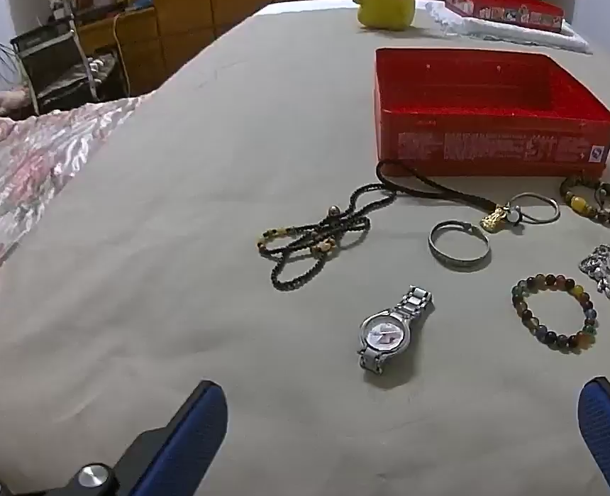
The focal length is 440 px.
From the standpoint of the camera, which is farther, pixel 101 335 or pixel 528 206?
pixel 528 206

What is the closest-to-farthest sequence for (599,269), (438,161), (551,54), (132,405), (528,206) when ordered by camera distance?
1. (132,405)
2. (599,269)
3. (528,206)
4. (438,161)
5. (551,54)

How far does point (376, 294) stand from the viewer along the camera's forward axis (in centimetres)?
30.0

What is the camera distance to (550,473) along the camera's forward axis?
7.20 inches

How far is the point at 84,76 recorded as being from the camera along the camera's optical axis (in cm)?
216.2

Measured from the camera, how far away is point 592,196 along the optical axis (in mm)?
359

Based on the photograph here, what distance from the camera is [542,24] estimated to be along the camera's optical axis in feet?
2.703

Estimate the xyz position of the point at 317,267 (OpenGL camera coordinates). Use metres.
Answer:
(0.009, -0.014, -0.325)

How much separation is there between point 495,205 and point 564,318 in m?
0.128

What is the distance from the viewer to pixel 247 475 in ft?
0.709

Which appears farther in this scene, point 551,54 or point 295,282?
point 551,54

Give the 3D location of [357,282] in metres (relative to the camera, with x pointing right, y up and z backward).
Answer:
(0.038, -0.025, -0.312)

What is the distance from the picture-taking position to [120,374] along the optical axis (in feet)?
0.909

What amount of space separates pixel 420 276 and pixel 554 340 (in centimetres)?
10.7

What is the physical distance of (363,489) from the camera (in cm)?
20.1

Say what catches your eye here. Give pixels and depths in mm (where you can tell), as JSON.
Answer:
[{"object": "multicoloured bead bracelet", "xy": [554, 311]}, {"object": "silver bangle", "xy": [460, 245]}, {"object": "silver watch", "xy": [393, 332], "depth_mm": 255}, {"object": "red box", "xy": [496, 116], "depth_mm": 359}, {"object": "thin silver ring", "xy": [535, 208]}, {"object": "corded gold pendant", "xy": [492, 221], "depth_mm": 336}]

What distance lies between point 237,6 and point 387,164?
2.247 meters

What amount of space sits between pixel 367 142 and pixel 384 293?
0.739ft
